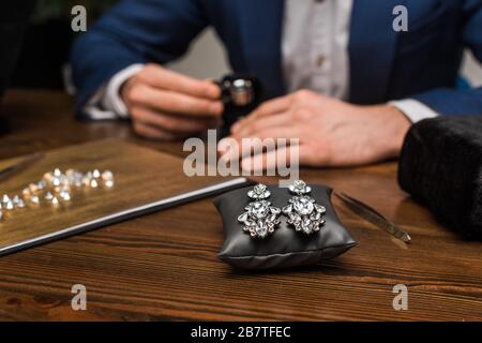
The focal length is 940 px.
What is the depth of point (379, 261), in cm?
60.6
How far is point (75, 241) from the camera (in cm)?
63.5
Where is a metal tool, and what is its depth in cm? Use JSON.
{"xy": [373, 217], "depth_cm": 66.7}
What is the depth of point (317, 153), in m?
0.786
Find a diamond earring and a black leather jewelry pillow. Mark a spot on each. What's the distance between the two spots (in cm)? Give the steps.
Diamond earring: pixel (259, 213), depth ≈ 57.6 cm
Black leather jewelry pillow: pixel (282, 236), depth ≈ 57.8 cm
Offset in the image plane ≈ 2.0 cm
Depth offset = 57.8 - 57.6 = 0.2 cm
Total distance = √(offset in the image plane² + depth offset²) = √(2.0² + 0.2²) = 2.0 cm
